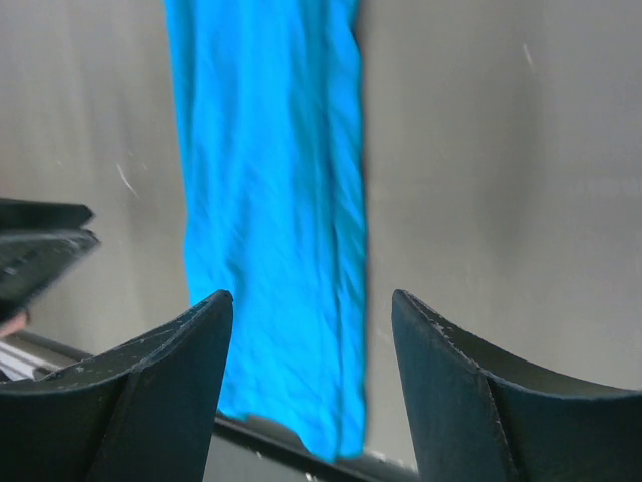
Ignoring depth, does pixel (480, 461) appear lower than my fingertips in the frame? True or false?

True

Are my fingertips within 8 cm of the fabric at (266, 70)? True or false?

False

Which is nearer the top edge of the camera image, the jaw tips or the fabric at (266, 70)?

The fabric at (266, 70)

